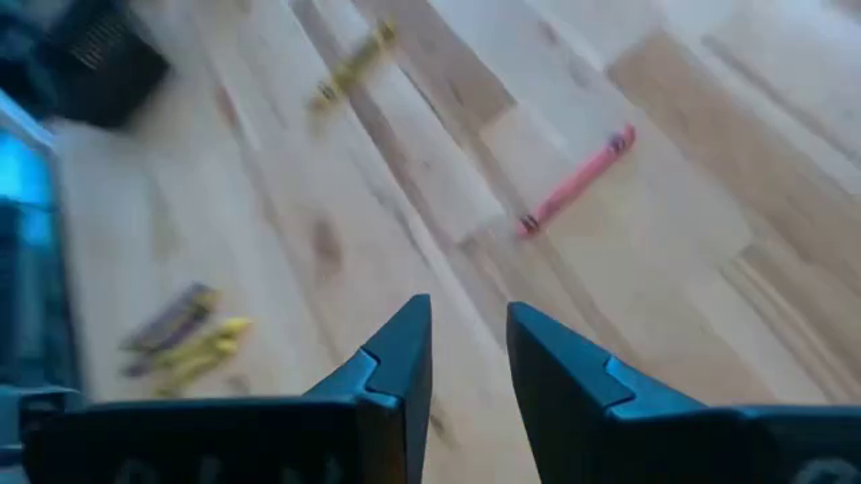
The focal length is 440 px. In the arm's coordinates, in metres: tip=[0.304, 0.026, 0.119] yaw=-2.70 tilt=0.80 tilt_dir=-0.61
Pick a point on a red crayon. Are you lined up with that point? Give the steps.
Red crayon: at (577, 179)
Where the gripper would land if lowered straight down: (575, 348)
Gap right in the image: about 0.010 m
Gap up in the image: about 0.088 m
Image right, in the arm's axes = (cos(yaw), sin(yaw)) = (cos(-2.70), sin(-2.70)) = (-0.904, -0.427)
Image up, in the arm's axes = (-sin(yaw), cos(yaw)) = (0.427, -0.904)
Move = gap right * image right + gap up * image up = 0.010 * (-0.904, -0.427) + 0.088 * (0.427, -0.904) = (0.029, -0.084) m
Goal = tip + move = (0.304, 0.026) + (0.029, -0.084) = (0.333, -0.058) m
Distance to move = sqrt(0.029^2 + (-0.084)^2) = 0.089 m
Lined up (within 0.02 m)? 0.089 >= 0.02, so no
